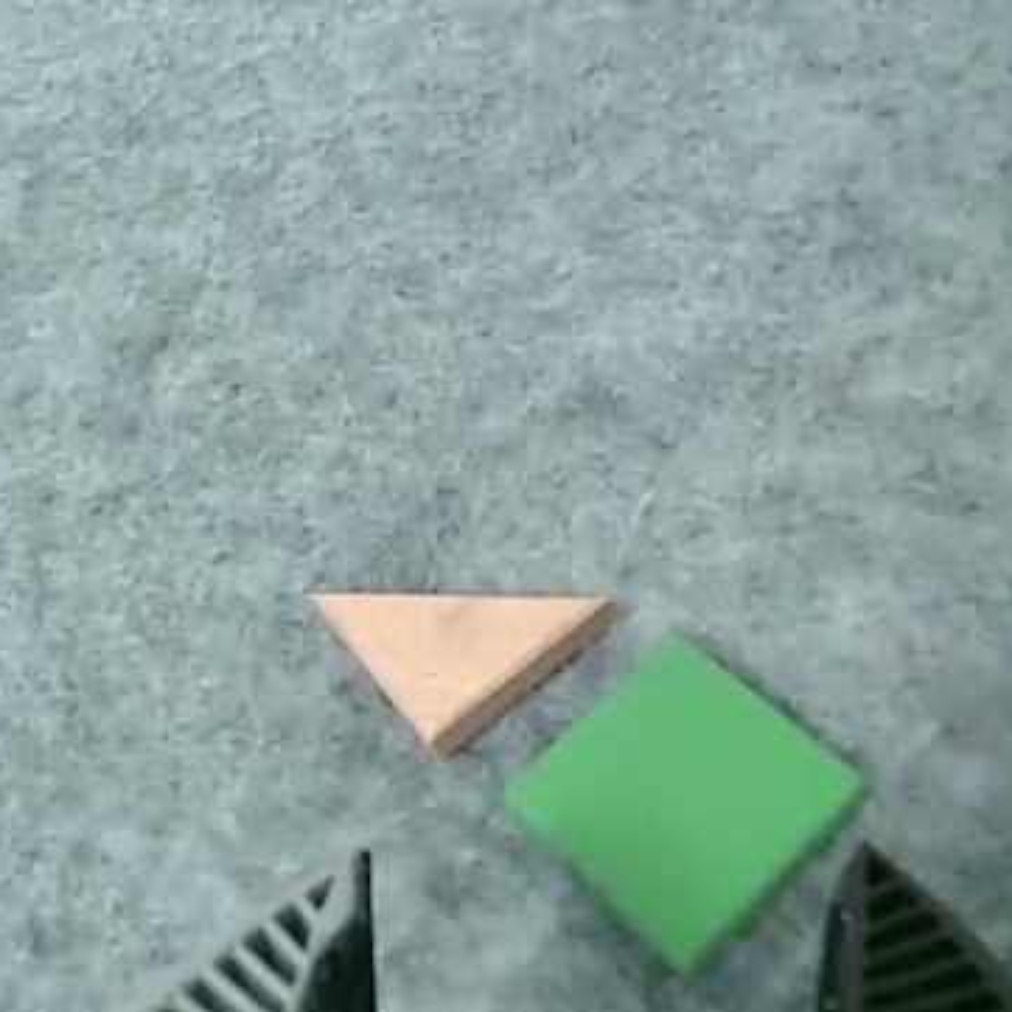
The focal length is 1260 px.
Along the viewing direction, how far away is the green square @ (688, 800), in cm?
It's roughly 16.5 cm from the lens.
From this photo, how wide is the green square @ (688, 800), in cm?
3.4 cm, roughly.
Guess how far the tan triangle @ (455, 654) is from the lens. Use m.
Maybe 0.187 m.
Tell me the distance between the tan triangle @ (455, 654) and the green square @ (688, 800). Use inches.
Straight line: 1.7 in.
